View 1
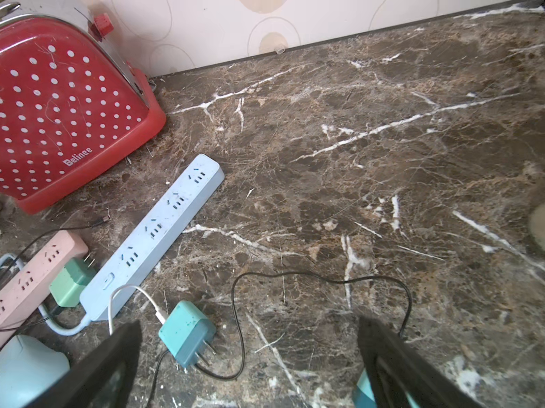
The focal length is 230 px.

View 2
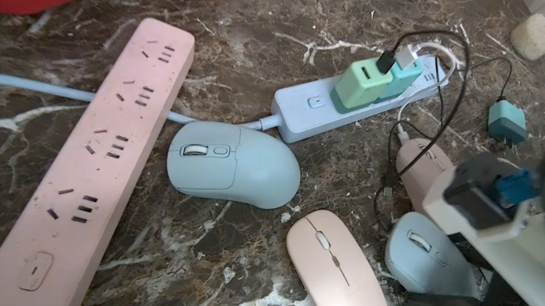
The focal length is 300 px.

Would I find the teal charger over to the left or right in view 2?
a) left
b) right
b
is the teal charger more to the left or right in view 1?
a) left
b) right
a
